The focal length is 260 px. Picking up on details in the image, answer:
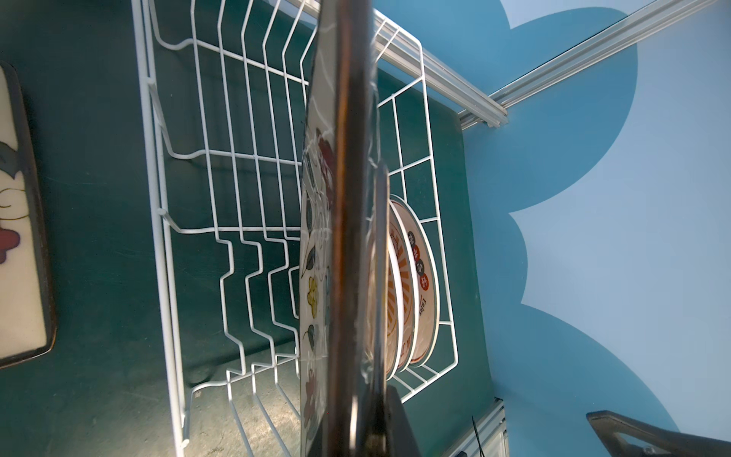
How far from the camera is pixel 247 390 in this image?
0.953 ft

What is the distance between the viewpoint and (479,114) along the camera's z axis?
0.589 m

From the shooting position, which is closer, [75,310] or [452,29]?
[75,310]

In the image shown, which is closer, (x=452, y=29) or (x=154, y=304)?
(x=154, y=304)

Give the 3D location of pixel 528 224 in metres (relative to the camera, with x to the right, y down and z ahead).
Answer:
(0.410, -0.066, 0.621)

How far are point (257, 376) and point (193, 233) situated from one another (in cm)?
16.5

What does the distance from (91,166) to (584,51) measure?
0.798 metres

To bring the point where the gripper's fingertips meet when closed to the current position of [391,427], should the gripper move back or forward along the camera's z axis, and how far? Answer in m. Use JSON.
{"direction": "back", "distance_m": 0.020}

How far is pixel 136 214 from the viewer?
0.241m

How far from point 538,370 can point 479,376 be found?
14.0 centimetres

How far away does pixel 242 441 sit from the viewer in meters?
0.286

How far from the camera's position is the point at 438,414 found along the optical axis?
20.34 inches

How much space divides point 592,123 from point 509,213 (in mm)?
222

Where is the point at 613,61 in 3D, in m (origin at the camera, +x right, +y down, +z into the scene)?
(0.492, -0.349, 0.497)

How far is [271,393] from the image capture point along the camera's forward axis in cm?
30.6

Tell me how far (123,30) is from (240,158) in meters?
0.139

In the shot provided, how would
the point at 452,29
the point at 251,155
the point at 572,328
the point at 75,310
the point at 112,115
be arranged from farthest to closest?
the point at 572,328, the point at 452,29, the point at 251,155, the point at 112,115, the point at 75,310

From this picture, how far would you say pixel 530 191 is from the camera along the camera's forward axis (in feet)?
2.012

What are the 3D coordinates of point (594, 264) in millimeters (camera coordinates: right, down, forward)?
(495, 20, 538)

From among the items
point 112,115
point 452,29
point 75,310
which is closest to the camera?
point 75,310

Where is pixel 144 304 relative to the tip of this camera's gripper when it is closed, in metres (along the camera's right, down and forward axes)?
(-0.202, -0.007, 0.146)

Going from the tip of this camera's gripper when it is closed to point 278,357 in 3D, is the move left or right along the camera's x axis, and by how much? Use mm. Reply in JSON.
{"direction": "left", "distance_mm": 99}

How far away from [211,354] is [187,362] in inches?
0.85

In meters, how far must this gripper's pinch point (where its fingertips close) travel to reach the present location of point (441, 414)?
0.525

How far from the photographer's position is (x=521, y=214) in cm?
63.1

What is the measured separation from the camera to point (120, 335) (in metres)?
0.229

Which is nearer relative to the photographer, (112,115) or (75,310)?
(75,310)
